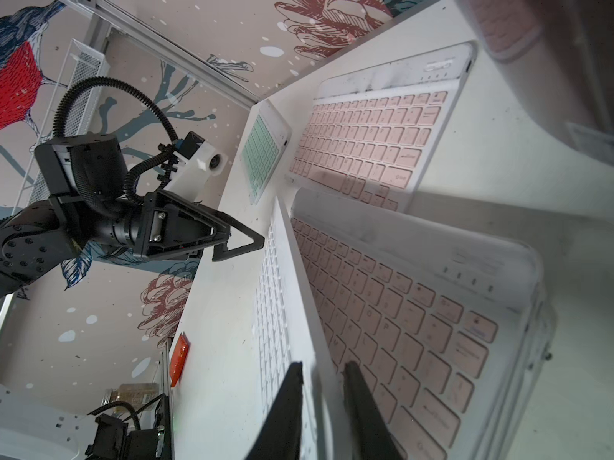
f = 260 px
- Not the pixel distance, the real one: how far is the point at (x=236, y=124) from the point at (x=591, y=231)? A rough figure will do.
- 0.82 m
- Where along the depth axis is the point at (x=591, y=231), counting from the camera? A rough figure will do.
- 0.12 m
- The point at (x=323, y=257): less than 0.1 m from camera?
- nope
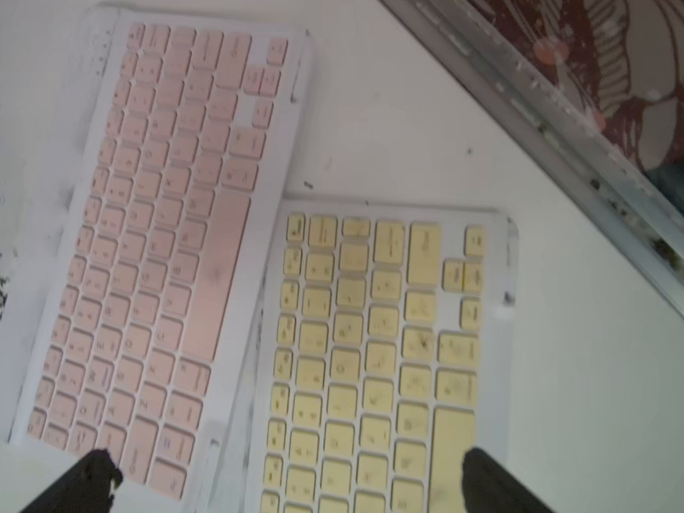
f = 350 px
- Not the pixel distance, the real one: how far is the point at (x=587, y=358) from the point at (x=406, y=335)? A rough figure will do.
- 0.09 m
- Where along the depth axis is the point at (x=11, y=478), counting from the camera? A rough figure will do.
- 0.18 m
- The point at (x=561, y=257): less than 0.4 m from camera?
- yep
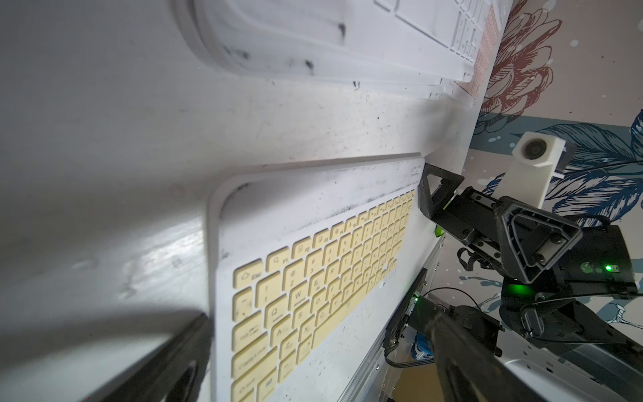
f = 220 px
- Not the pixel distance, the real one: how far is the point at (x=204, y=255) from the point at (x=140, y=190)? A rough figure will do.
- 0.03 m
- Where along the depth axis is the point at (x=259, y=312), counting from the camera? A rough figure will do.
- 0.11 m
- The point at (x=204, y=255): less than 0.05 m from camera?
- nope
